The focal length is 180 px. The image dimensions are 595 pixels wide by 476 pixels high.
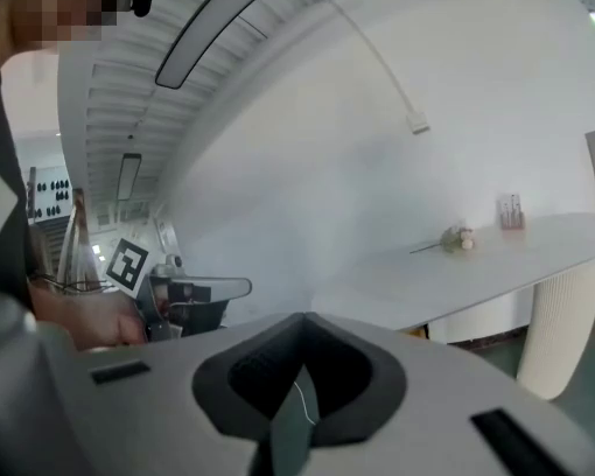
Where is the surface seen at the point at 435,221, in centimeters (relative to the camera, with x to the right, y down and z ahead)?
(69.1, -7.5, 73.8)

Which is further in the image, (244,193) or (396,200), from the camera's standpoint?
(244,193)

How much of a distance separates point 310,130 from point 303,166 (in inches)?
9.10

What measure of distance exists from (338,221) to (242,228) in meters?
0.862

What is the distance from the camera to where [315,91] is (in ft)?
2.879

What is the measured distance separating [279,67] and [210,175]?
1.152 metres

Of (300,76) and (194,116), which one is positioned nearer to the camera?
(300,76)

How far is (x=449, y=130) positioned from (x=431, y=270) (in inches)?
27.03

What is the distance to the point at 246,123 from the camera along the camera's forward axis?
1.206 m

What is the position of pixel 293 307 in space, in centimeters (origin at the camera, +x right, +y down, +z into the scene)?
(-3.4, 56.5, 138.4)

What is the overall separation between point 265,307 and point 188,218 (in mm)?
1454

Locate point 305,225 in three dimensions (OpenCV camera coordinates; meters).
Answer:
(0.050, -0.080, 1.148)

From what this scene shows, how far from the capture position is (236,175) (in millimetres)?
1384

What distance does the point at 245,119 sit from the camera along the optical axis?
1204 mm

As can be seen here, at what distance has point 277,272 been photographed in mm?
1385

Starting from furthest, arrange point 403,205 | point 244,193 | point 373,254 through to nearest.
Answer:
point 244,193 > point 373,254 > point 403,205

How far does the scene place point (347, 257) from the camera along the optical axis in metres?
1.044

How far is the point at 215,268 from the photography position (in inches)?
74.63

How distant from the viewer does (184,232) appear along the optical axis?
84.74 inches

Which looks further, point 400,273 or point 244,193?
point 244,193

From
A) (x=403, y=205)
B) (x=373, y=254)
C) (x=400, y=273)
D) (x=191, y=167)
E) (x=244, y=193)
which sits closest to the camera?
(x=400, y=273)

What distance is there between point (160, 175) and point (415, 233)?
11.153ft

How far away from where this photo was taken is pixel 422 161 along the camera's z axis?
0.704 m
